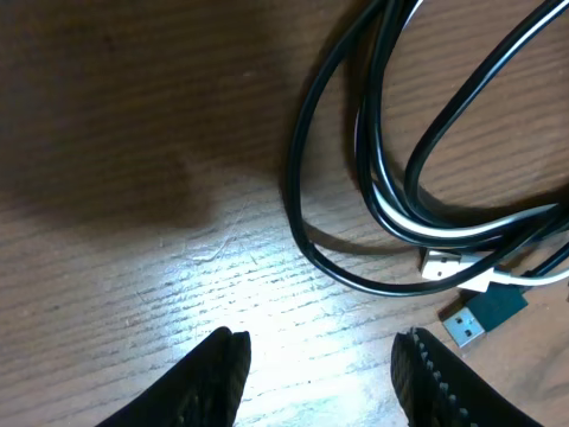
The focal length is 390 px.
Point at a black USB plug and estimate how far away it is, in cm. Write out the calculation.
Location: (488, 308)
Endpoints: (450, 334), (521, 288)
Span in pixels = sqrt((521 - 450)^2 + (334 - 288)^2) = 85 px
Actual span ≈ 3.7 cm
Distance from the camera = focal length * actual span / span in pixels = 390 * 3.7 / 85 = 17.0 cm
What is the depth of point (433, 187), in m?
0.14
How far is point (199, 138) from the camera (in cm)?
11.7
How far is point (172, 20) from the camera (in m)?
0.11
